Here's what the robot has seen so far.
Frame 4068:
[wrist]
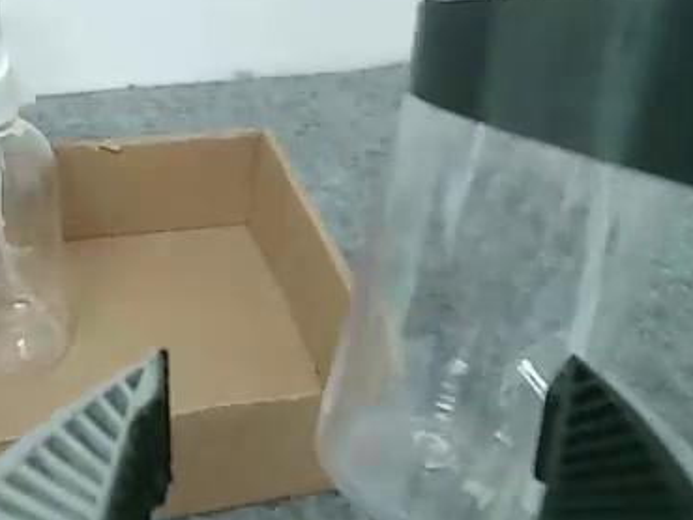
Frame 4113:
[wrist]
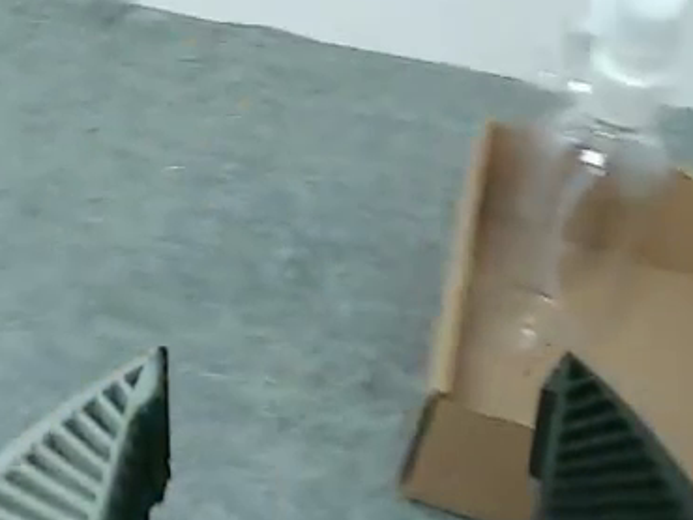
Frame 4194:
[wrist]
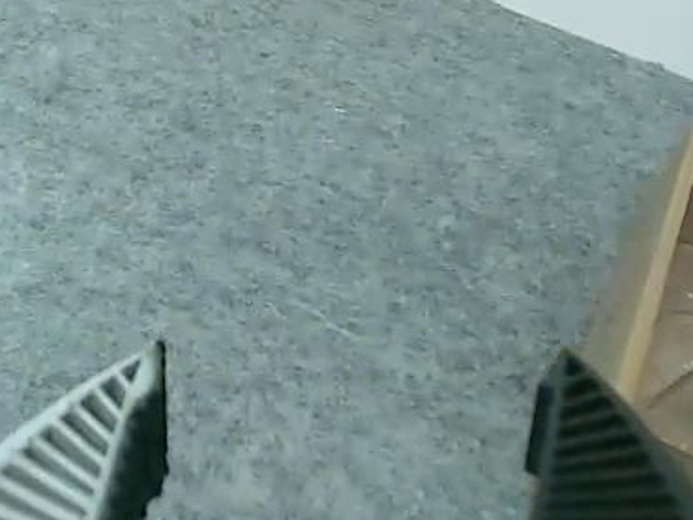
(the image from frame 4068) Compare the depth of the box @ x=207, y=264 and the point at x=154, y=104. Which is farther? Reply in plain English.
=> Out of the box @ x=207, y=264 and the point at x=154, y=104, the one further from the camera is the point at x=154, y=104.
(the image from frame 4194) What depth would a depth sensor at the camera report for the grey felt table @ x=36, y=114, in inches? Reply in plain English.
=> The grey felt table @ x=36, y=114 lies at roughly 13.8 inches from the camera.
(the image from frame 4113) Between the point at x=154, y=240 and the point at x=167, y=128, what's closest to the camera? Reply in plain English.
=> Out of the point at x=154, y=240 and the point at x=167, y=128, closest to the camera is the point at x=154, y=240.
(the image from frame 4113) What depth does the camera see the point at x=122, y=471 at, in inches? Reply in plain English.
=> The point at x=122, y=471 lies at roughly 3.9 inches from the camera.
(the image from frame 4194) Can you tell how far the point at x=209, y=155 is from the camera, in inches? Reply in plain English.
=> From where the picture was taken, the point at x=209, y=155 is about 14.2 inches away.
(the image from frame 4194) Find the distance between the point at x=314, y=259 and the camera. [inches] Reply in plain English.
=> The point at x=314, y=259 appears at a camera distance of 13.6 inches.
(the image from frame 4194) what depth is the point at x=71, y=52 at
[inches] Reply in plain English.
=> In camera coordinates, the point at x=71, y=52 has a depth of 15.0 inches.
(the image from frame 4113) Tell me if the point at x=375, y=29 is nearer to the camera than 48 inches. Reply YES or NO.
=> YES.
